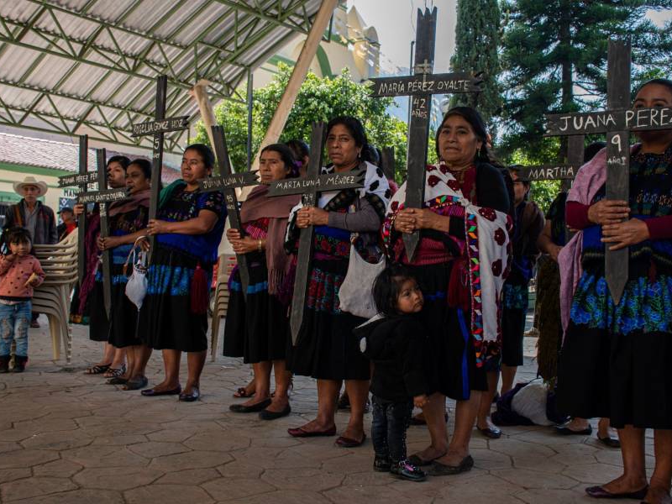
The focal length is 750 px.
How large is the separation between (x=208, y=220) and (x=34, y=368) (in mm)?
2614

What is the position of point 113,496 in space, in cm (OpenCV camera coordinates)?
(-94, 103, 316)

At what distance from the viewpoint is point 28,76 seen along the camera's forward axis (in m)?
13.4

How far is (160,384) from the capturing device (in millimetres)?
5678

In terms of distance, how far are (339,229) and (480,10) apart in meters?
16.4

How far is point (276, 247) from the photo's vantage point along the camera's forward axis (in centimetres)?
475

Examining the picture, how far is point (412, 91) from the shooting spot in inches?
150

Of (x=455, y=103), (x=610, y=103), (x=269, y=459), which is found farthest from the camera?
(x=455, y=103)

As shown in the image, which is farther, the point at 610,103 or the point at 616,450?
the point at 616,450

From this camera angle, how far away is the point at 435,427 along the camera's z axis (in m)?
3.73

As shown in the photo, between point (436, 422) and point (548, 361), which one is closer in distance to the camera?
point (436, 422)

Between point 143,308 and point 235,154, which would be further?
point 235,154

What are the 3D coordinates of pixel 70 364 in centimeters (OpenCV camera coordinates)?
(-253, 107, 715)

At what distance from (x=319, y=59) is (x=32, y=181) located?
27.1 m

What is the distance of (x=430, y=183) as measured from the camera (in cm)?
377

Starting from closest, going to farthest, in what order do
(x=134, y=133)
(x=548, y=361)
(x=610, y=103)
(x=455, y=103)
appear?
(x=610, y=103)
(x=548, y=361)
(x=134, y=133)
(x=455, y=103)

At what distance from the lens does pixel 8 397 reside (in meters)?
5.35

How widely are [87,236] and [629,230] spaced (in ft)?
16.2

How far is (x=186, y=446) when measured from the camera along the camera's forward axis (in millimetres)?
4044

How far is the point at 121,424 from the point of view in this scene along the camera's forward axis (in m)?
4.56

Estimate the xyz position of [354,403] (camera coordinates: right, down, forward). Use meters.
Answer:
(0.10, 0.87, 4.28)

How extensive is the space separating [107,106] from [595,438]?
496 inches

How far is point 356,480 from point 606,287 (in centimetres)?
143
